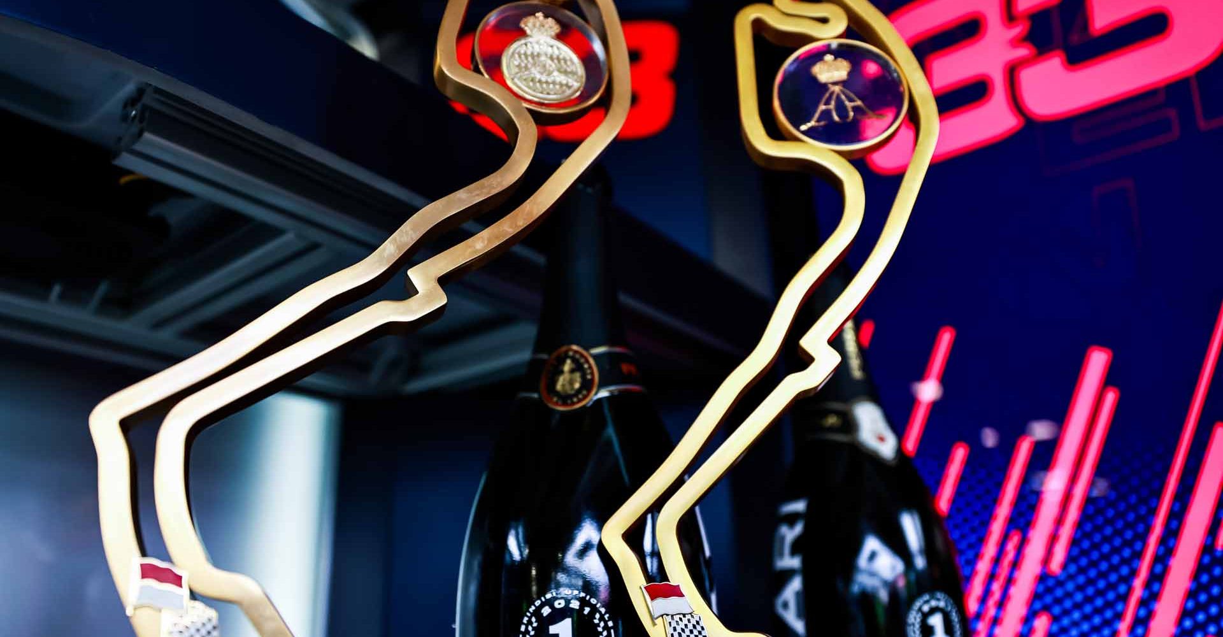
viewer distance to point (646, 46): 1.355 m
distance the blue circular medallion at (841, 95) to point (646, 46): 0.495 m
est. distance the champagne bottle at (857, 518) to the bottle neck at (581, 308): 0.255 m
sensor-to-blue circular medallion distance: 0.885 m
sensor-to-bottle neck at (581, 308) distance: 0.928 m
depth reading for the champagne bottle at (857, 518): 1.020 m
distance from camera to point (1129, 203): 1.135 m
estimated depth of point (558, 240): 0.945 m
